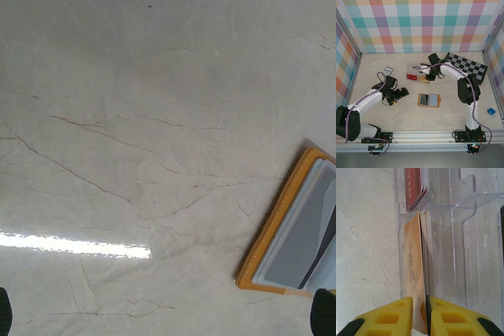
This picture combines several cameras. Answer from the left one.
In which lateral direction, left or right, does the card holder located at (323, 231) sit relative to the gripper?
Right
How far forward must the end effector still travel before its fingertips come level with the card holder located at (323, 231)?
11.9 centimetres
